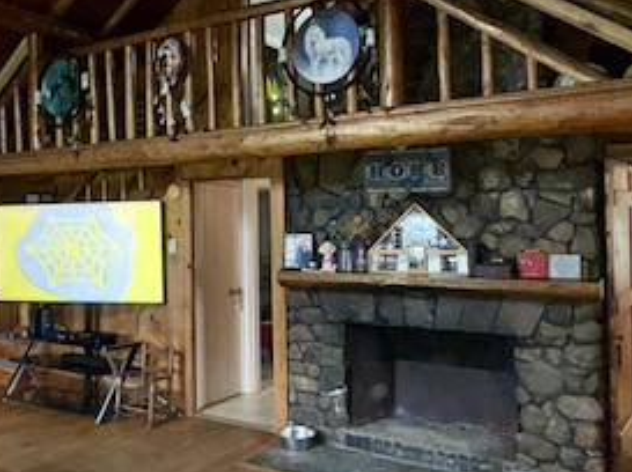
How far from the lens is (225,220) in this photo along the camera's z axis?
6.40 metres

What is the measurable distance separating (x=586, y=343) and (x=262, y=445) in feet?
7.45

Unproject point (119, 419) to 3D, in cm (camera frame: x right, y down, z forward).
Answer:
(-169, 157, 559)

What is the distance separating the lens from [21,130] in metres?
6.01

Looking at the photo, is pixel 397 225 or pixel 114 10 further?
pixel 114 10

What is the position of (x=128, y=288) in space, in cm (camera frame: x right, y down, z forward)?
(-161, 44, 555)

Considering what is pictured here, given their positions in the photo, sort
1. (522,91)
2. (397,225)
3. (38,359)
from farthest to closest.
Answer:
(38,359) → (397,225) → (522,91)

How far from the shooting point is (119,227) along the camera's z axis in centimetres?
559

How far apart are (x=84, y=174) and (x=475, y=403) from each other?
4043mm

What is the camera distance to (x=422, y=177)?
15.6 feet

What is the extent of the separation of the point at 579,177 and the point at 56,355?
4854 mm

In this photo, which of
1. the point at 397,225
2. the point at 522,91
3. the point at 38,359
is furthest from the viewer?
the point at 38,359

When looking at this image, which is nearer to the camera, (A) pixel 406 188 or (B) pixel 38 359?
(A) pixel 406 188

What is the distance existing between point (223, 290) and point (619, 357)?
313cm

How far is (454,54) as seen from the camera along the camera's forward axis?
15.7 ft

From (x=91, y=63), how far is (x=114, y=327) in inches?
100

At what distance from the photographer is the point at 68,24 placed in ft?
18.7

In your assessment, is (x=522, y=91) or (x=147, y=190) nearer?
(x=522, y=91)

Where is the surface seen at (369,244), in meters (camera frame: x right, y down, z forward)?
(0.33, 0.05, 5.00)

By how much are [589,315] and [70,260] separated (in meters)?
4.03

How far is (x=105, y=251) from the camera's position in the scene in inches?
223

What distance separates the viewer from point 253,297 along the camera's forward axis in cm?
672

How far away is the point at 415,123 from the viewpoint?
420cm
